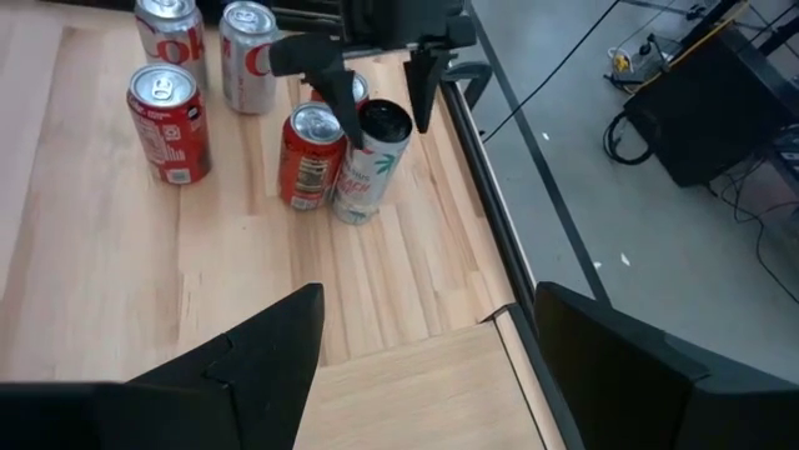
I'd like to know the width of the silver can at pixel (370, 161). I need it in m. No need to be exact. Maybe 0.05 m.
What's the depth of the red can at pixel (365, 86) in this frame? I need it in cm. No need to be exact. Depth: 45 cm.
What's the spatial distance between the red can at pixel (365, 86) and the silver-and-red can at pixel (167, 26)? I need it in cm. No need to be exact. It comes to 21 cm.
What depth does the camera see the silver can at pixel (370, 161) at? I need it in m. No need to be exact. Around 0.40 m.
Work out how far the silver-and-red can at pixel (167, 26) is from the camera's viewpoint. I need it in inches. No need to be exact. It's about 16 in away.
